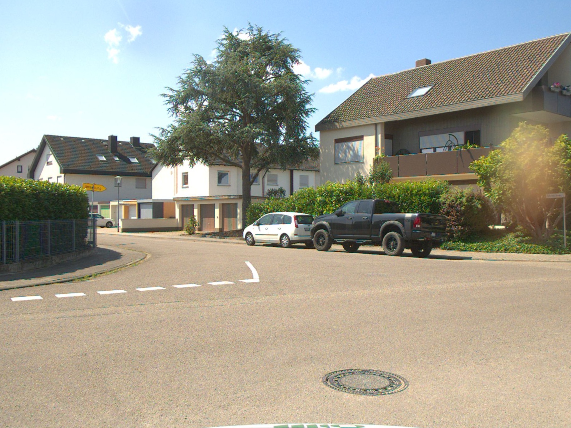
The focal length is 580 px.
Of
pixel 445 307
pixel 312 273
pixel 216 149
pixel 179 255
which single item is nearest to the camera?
pixel 445 307

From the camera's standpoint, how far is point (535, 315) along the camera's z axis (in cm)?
790

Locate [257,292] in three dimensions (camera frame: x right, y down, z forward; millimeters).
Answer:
(-500, 1350, 10429)

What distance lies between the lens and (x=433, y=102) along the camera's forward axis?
103 ft

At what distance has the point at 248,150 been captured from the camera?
126 feet

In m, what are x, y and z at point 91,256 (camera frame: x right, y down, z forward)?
(-6.86, 1.42, 20.47)

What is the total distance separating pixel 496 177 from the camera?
23237 millimetres

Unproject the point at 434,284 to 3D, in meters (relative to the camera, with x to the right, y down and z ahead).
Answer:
(3.02, 1.36, 11.66)

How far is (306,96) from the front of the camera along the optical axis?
39579 millimetres

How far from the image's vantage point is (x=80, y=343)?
20.9 feet

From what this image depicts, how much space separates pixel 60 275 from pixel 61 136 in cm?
6342

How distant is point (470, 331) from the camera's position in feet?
23.0

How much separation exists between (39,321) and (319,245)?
54.0 ft

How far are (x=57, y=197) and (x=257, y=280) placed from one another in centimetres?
912

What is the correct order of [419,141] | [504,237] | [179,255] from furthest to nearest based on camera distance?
[419,141] → [504,237] → [179,255]

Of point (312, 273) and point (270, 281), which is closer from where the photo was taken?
point (270, 281)

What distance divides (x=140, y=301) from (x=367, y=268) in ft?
23.0

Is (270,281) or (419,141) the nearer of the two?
(270,281)

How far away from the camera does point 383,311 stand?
8212 mm

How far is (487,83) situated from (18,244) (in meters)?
24.3

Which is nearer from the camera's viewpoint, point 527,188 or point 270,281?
point 270,281

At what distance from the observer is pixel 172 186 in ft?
200

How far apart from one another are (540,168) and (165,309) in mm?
17861
